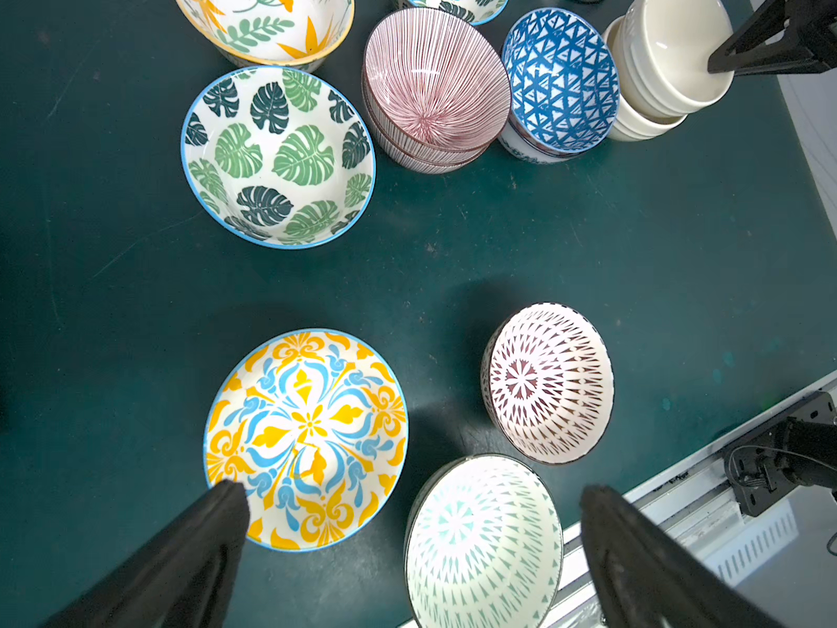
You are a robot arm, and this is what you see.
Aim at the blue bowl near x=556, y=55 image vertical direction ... up
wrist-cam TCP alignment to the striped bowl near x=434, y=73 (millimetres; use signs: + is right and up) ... [18, 117]
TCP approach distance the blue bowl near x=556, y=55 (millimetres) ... 326
